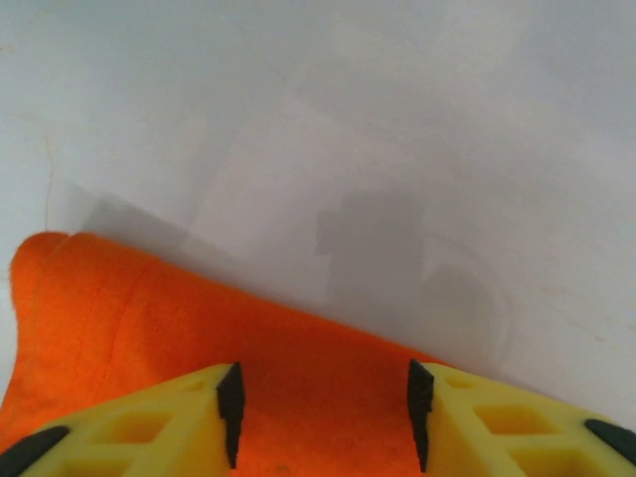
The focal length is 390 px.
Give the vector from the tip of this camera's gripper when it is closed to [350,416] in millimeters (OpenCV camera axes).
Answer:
(6, 9, 2)

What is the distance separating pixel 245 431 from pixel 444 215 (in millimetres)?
74

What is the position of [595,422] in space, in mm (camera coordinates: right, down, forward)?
(45, 30, 63)

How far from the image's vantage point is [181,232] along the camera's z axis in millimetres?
108

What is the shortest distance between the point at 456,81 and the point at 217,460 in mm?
103

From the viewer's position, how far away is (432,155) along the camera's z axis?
0.10m

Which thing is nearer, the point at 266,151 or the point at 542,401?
the point at 542,401

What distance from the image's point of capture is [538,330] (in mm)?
97

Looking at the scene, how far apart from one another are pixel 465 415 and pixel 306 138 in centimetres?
7.3

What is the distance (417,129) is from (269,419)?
0.270ft

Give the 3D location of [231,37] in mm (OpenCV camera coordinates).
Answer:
(-24, -54, 105)

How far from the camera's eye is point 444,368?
0.09m

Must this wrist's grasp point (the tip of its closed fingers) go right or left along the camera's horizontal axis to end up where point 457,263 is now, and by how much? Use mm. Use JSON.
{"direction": "right", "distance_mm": 34}

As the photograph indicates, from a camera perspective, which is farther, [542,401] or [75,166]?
[75,166]

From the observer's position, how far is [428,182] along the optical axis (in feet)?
0.33

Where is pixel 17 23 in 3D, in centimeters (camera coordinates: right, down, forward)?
(-8.8, -6.2, 11.3)

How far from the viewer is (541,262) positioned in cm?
9.7

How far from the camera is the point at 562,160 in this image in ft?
0.32

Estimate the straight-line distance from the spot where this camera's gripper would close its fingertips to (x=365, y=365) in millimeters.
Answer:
11

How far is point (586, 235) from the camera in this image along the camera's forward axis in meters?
0.10

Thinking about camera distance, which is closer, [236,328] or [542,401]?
[542,401]

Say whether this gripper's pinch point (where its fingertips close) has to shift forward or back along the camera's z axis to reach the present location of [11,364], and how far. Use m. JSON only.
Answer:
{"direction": "forward", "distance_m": 0.020}

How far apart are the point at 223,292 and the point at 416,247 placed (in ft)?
0.17

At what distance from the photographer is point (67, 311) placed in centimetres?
10.2

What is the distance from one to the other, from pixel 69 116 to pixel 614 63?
0.14 m
